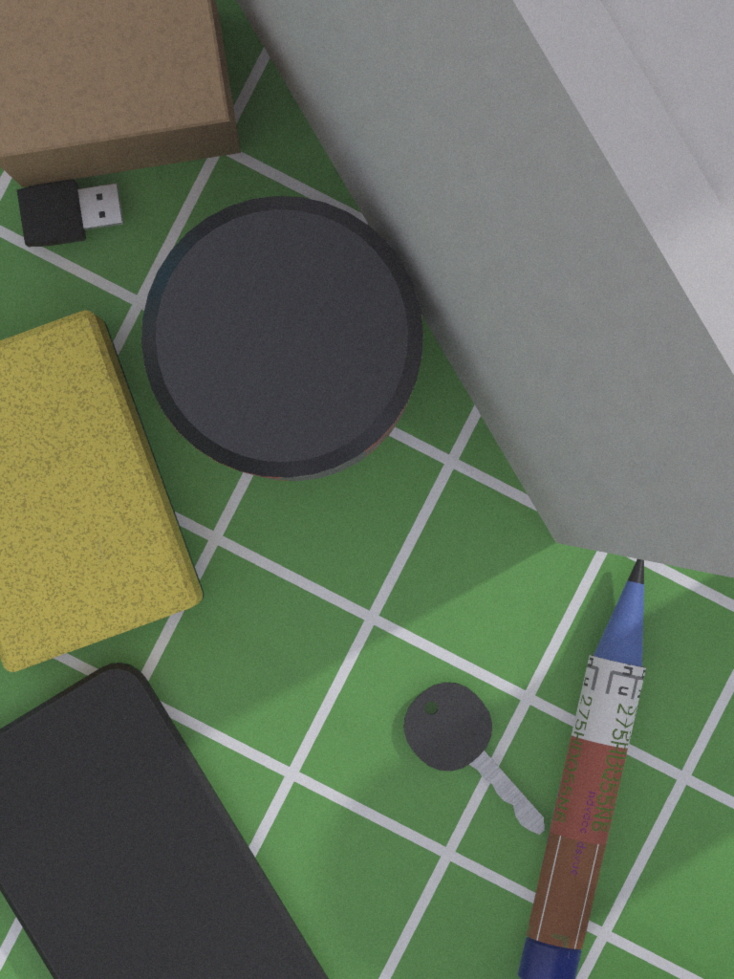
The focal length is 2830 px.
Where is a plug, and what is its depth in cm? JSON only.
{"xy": [66, 211], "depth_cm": 84.0}
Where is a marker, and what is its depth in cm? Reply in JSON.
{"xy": [588, 793], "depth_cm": 83.2}
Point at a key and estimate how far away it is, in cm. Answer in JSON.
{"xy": [463, 742], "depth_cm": 84.6}
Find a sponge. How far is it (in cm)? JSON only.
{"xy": [79, 499], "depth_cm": 81.0}
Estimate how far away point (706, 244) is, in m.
0.320
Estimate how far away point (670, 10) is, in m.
0.320
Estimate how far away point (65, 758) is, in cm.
84.1
